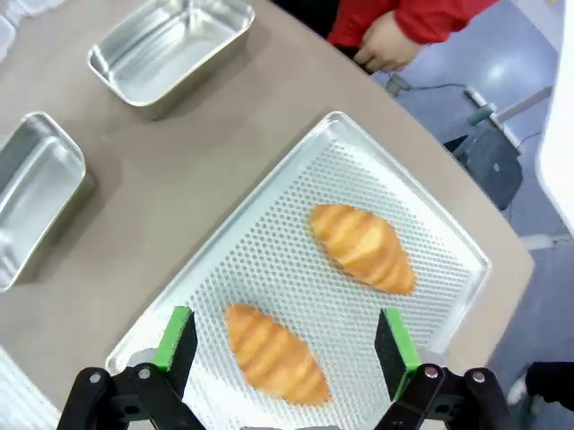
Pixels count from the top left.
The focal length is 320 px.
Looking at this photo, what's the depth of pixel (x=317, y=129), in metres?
The camera is 0.37 m from pixel (x=317, y=129).
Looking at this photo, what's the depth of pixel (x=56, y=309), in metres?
The camera is 0.30 m from pixel (x=56, y=309).
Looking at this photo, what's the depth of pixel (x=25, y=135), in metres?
The camera is 0.28 m from pixel (x=25, y=135).
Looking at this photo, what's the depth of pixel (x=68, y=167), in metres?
The camera is 0.32 m from pixel (x=68, y=167).
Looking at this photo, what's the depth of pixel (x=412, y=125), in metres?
The camera is 0.41 m from pixel (x=412, y=125).
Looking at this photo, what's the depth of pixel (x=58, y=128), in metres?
The camera is 0.27 m from pixel (x=58, y=128).
